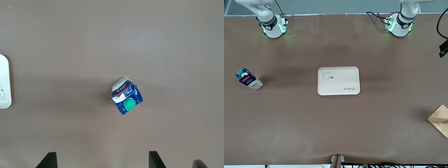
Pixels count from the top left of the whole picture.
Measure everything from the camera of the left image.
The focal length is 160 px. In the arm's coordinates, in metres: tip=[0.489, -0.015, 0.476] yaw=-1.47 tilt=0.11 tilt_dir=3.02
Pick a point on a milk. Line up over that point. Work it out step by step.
Milk: pixel (125, 98)
Spot straight below the gripper: (112, 85)
Offset right in the image ≈ 0.041 m
Offset up in the image ≈ -0.008 m
Image right, in the arm's axes = (cos(yaw), sin(yaw)) = (cos(-1.47), sin(-1.47)) = (0.101, -0.995)
Image up, in the arm's axes = (-sin(yaw), cos(yaw)) = (0.995, 0.101)
Move = offset right × image right + offset up × image up = 0.041 × (0.101, -0.995) + (-0.008) × (0.995, 0.101) = (-0.004, -0.042) m
Goal = tip + move = (0.489, -0.015) + (-0.004, -0.042) = (0.485, -0.057) m
Length of the move = √((-0.004)² + (-0.042)²) = 0.042 m
Already lined up (within 0.02 m)? 0.042 ≥ 0.02, so no
